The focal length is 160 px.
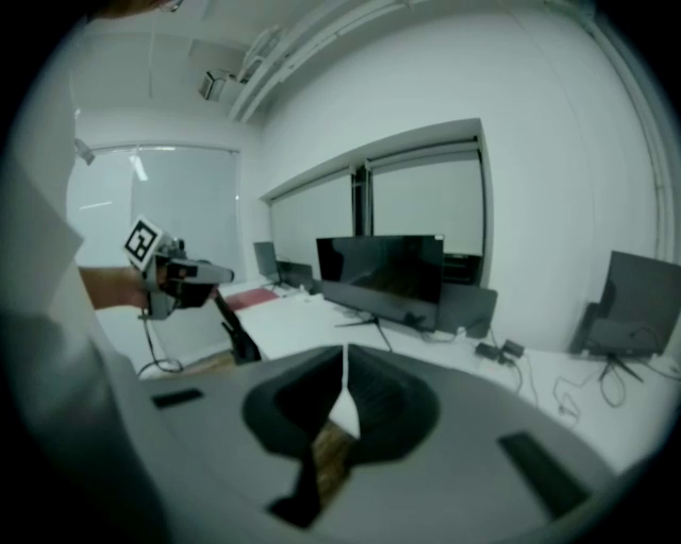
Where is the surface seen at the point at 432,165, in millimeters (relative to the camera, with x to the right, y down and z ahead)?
(516, -608, 781)

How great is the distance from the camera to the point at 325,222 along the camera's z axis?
1.325 m

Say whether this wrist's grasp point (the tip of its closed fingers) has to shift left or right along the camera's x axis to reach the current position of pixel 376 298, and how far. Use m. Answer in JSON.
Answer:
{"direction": "right", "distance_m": 0.142}

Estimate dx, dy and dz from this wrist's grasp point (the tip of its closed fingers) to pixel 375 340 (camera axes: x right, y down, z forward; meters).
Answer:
(0.143, 0.276, 0.574)

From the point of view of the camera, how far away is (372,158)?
98.0cm

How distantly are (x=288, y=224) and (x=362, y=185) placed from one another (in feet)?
3.105

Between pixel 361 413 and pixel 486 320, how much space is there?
2.427 feet

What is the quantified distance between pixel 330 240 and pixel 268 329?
58.2cm

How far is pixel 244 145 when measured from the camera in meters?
1.541

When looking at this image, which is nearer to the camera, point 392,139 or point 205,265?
point 205,265

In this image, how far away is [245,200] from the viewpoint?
169.8 cm

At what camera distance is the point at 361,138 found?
2.705ft

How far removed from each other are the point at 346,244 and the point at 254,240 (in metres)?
1.616

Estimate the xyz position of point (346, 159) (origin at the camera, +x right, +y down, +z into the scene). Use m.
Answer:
(0.010, -0.769, 1.011)

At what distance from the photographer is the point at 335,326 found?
81.4cm

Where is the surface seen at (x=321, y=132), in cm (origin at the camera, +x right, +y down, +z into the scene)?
(-17.9, -105.2, 101.4)

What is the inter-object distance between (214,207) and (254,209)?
1.600 feet

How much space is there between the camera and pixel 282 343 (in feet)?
2.227

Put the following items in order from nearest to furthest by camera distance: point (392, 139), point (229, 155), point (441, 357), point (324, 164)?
1. point (441, 357)
2. point (392, 139)
3. point (324, 164)
4. point (229, 155)

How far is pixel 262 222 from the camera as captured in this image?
1885 mm

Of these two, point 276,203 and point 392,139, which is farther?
point 276,203

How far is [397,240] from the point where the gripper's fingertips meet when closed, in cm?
51.1

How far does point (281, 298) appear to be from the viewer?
1.240 metres

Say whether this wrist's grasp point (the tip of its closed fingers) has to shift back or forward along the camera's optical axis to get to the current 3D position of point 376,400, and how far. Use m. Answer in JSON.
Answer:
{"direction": "back", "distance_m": 0.031}

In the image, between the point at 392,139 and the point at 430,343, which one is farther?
the point at 392,139

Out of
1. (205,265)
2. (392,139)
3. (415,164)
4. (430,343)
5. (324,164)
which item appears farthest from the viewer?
(324,164)

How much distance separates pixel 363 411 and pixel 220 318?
7.127 feet
